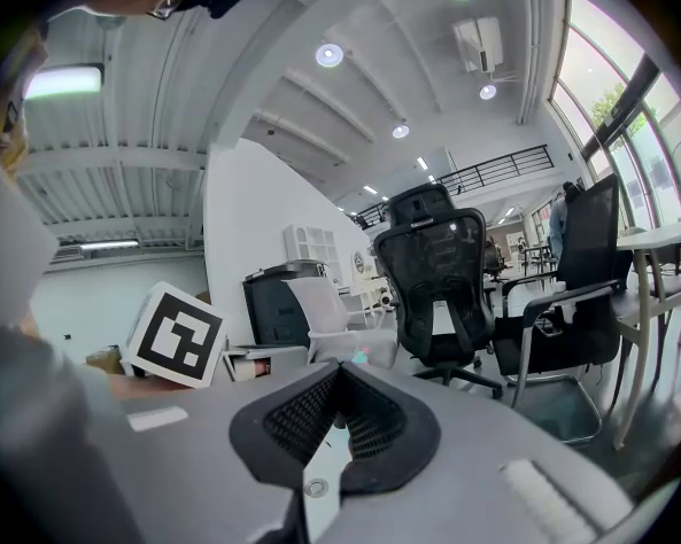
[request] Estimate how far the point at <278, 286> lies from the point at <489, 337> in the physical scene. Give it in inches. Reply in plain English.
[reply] Estimated: 49.2 inches.
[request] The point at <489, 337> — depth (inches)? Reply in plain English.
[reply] Looks like 24.0 inches.
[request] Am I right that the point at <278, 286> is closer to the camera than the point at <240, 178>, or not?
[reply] Yes.
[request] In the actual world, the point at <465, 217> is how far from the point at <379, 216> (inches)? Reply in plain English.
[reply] Straight line: 250.3 inches.
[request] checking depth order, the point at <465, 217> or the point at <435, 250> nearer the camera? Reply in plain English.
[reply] I'd say the point at <465, 217>.
